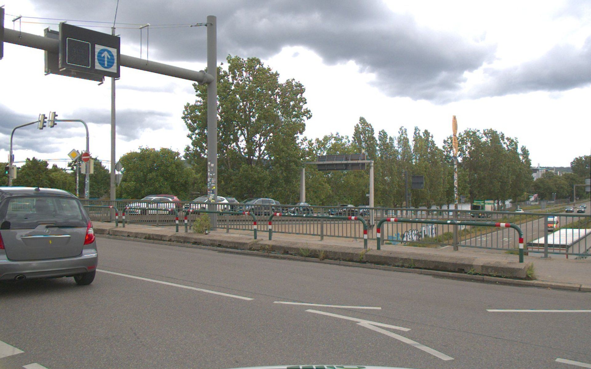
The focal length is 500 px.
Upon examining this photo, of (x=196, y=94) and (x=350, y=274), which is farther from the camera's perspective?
(x=196, y=94)

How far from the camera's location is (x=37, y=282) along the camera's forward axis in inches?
274

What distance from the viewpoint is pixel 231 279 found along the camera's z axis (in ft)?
29.9

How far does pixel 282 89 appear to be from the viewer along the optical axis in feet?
216

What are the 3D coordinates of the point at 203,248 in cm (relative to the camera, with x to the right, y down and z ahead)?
(-274, 183, 1415)

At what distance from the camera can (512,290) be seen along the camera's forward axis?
8.16 meters

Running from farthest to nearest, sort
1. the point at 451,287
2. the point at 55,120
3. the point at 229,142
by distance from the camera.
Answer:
the point at 229,142, the point at 55,120, the point at 451,287

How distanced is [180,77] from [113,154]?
16488 millimetres

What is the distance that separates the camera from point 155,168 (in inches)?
2037

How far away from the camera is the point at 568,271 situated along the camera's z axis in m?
9.65

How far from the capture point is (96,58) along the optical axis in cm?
1487

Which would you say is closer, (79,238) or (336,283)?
(79,238)

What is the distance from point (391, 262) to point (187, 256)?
5284 mm

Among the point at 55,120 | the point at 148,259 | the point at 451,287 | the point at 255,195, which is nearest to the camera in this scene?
the point at 451,287

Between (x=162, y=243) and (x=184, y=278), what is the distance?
6453mm

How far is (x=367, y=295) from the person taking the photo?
304 inches

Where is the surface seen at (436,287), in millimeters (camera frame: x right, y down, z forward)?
(2293, 1697, 8370)

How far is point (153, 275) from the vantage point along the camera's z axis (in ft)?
31.4

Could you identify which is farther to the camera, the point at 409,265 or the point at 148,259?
the point at 148,259

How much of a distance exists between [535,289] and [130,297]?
6.49 metres

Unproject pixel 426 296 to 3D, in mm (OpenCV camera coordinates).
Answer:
(1971, 1713, 7771)

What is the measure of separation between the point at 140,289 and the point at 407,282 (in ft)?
15.1

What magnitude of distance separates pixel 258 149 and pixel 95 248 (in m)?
55.6
